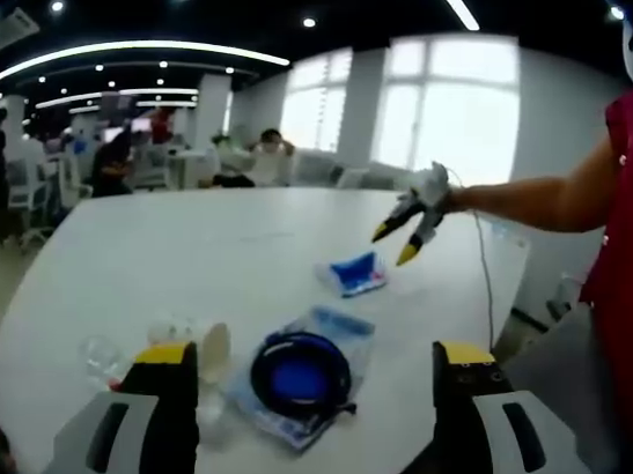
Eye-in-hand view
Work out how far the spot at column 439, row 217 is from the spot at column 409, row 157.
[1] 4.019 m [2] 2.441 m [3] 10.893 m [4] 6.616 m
2
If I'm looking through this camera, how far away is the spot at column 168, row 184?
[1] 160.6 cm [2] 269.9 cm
2
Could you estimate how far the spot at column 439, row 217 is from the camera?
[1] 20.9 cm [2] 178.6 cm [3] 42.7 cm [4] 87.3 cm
3
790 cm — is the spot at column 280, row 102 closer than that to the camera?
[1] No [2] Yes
2
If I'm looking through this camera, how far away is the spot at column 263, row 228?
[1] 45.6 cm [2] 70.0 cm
2
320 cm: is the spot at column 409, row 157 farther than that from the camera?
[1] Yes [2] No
2
